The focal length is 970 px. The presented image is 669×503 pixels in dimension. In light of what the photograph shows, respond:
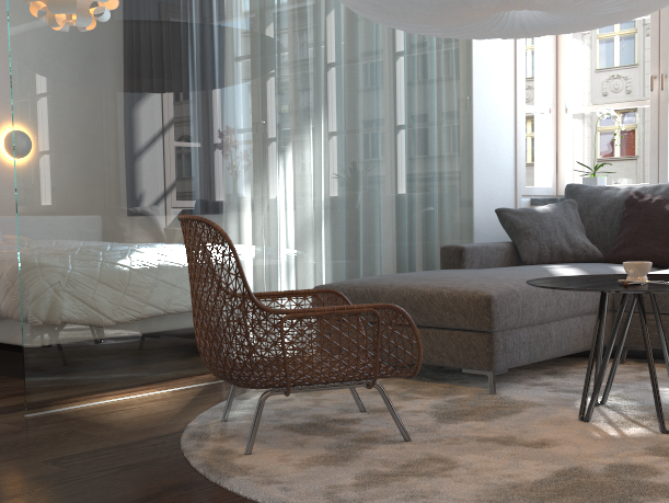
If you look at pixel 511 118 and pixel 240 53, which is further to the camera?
pixel 511 118

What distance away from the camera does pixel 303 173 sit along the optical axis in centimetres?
458

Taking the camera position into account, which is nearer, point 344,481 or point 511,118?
point 344,481

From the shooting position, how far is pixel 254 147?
4.35 metres

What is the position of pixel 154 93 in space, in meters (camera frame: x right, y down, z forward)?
(-0.72, -0.63, 3.95)

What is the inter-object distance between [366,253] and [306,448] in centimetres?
212

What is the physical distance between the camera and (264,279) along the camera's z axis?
14.4 feet

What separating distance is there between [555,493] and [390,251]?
2.76m

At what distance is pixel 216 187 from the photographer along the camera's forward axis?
4.19 m

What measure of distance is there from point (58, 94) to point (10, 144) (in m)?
3.59

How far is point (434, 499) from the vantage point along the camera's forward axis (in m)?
2.35

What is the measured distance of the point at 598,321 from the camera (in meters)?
3.25

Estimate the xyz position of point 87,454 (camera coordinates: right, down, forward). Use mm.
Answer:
(-750, 615, 2925)

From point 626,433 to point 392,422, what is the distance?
30.0 inches

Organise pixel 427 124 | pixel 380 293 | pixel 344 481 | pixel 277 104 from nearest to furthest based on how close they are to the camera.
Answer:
pixel 344 481, pixel 380 293, pixel 277 104, pixel 427 124

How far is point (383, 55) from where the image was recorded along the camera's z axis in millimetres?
5004

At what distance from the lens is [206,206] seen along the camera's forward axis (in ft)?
13.6

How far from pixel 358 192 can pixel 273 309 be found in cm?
219

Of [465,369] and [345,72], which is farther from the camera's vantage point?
[345,72]

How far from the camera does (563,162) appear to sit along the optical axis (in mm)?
6260

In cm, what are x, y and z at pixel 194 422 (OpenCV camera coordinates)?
(-48, 59, 332)

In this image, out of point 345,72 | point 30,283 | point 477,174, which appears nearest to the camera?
point 30,283

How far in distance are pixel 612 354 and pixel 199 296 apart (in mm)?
2631
